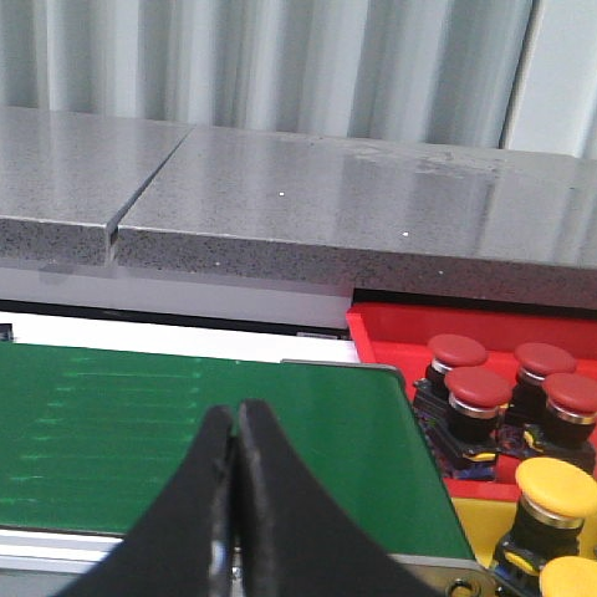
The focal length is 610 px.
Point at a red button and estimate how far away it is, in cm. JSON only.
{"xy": [480, 388], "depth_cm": 36.1}
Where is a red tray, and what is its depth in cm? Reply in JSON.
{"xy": [392, 335], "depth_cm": 56.4}
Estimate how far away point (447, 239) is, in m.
0.566
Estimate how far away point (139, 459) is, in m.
0.297
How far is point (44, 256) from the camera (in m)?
0.544
